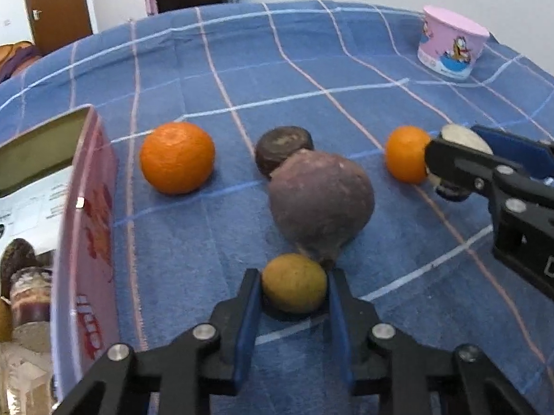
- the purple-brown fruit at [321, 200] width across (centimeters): 4.5
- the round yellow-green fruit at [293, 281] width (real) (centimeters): 2.6
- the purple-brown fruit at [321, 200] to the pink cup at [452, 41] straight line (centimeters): 33.6
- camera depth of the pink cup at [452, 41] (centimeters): 28.9
